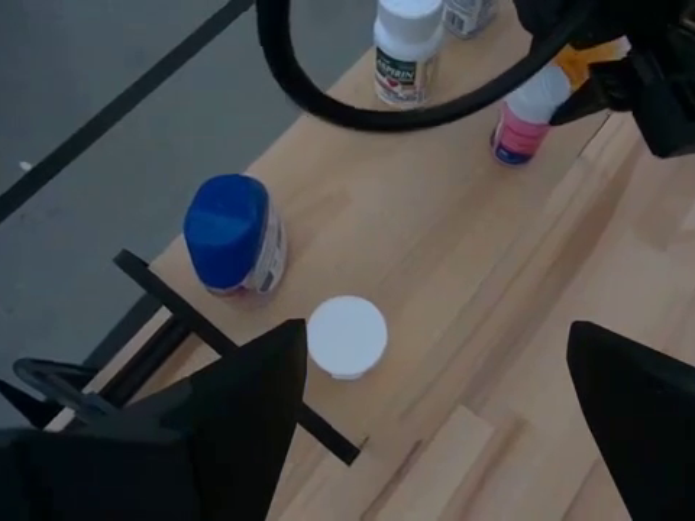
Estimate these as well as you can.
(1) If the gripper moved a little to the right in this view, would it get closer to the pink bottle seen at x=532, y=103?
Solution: yes
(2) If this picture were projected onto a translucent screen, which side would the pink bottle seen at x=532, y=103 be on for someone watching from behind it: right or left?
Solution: left
